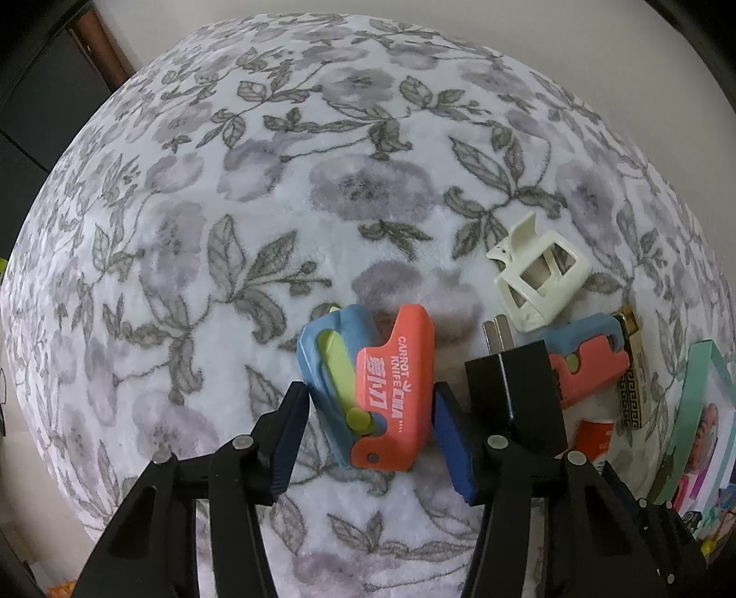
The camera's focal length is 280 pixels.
Measured from the camera, the closer of the surface at x=170, y=278 and the surface at x=531, y=214 is the surface at x=531, y=214.
In this photo, of the surface at x=317, y=540 and the surface at x=201, y=269, the one closer to the camera is the surface at x=317, y=540.
The estimated depth of the surface at x=140, y=382 from the camera is thirteen centimetres.
